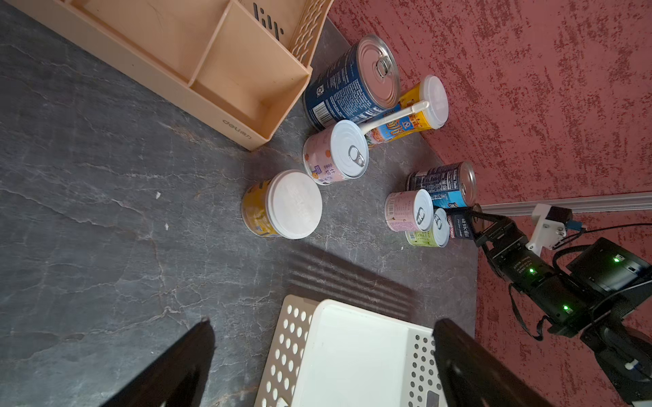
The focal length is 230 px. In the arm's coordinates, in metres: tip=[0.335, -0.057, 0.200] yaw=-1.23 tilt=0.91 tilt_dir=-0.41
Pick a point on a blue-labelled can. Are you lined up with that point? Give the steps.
Blue-labelled can: pixel (354, 91)
Where the gripper would land if lowered straight down: (203, 276)
Error right in the picture ~ 0.131 m
Error up in the picture ~ 0.202 m
Picture right, in the arm's axes = (cos(yaw), sin(yaw)) = (cos(-1.23), sin(-1.23)) = (0.334, -0.942)
Picture up, in the arm's axes = (-sin(yaw), cos(yaw)) = (0.942, 0.334)
Move = error right * picture right + error up * picture up = 0.131 * (0.334, -0.942) + 0.202 * (0.942, 0.334) = (0.234, -0.056) m
New position = tip + move = (0.335, -0.057) + (0.234, -0.056) = (0.569, -0.113) m
Length of the move = sqrt(0.234**2 + (-0.056)**2) = 0.241 m
Lined up (within 0.02 m)? 0.241 >= 0.02, so no
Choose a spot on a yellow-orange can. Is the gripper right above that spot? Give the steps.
Yellow-orange can: pixel (282, 202)
Where the gripper would land if lowered straight down: (203, 276)
Error right in the picture ~ 0.046 m
Error up in the picture ~ 0.067 m
Picture right, in the arm's axes = (cos(yaw), sin(yaw)) = (cos(-1.23), sin(-1.23)) = (0.334, -0.942)
Picture up, in the arm's axes = (-sin(yaw), cos(yaw)) = (0.942, 0.334)
Move = error right * picture right + error up * picture up = 0.046 * (0.334, -0.942) + 0.067 * (0.942, 0.334) = (0.078, -0.021) m
New position = tip + move = (0.335, -0.057) + (0.078, -0.021) = (0.413, -0.078) m
Length of the move = sqrt(0.078**2 + (-0.021)**2) = 0.081 m
Lined up (within 0.02 m)? 0.081 >= 0.02, so no
